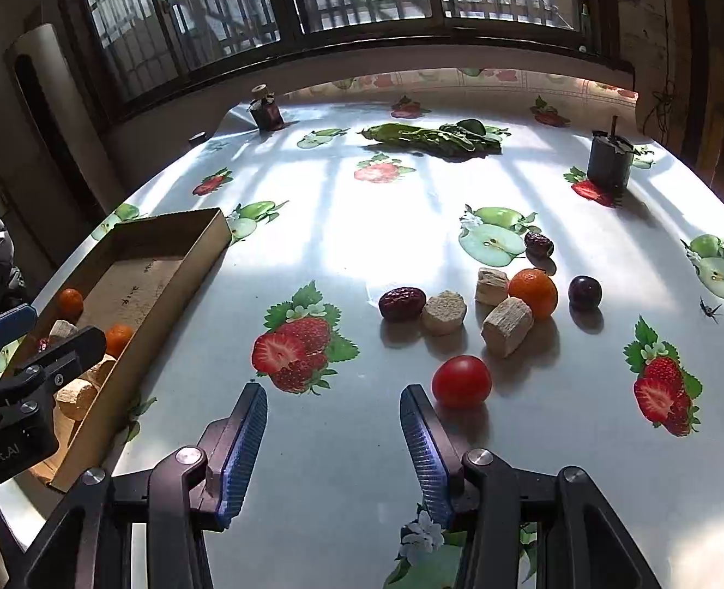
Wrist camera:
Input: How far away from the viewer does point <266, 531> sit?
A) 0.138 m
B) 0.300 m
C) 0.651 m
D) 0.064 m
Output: A)
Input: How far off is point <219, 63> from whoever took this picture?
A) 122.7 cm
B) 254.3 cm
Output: A)
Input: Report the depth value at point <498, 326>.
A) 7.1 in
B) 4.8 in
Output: A)
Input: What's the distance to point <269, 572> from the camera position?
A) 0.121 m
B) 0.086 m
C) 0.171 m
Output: A)
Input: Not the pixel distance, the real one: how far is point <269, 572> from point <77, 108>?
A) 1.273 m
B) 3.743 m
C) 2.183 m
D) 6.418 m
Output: C)
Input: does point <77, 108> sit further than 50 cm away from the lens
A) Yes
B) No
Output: A)
